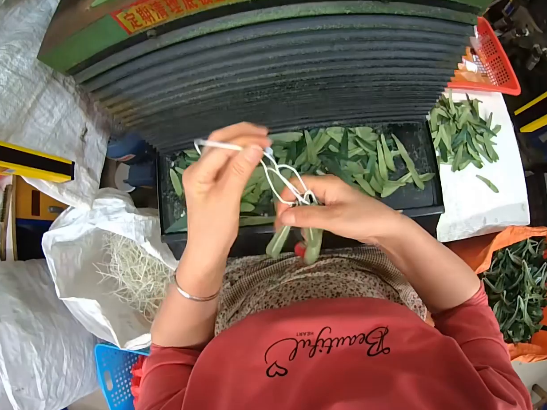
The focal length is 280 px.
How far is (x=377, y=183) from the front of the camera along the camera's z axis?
42.9 centimetres

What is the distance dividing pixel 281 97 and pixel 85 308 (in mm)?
571

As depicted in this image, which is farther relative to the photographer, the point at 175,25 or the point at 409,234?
the point at 409,234

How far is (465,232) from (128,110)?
1.997 feet

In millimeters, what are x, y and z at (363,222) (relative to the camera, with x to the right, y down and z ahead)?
(89, 17, 259)

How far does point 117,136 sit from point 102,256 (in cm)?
34.4

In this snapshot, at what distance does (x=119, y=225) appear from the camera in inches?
17.80

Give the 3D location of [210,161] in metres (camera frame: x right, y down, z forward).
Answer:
(-0.054, -0.038, 0.231)

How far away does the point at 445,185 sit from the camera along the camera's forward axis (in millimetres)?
448

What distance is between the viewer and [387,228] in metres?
0.261

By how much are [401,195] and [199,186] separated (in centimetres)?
34.5

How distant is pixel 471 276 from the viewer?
0.276 metres

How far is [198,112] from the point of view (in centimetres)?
36.3

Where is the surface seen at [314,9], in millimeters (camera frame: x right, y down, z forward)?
(41, -187, 210)

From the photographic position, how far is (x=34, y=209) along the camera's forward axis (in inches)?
31.47

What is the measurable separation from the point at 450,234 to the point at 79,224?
72.4 cm

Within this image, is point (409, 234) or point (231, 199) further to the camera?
point (409, 234)

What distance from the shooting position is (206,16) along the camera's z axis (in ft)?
0.694

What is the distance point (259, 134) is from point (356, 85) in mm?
187

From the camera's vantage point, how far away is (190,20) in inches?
8.37
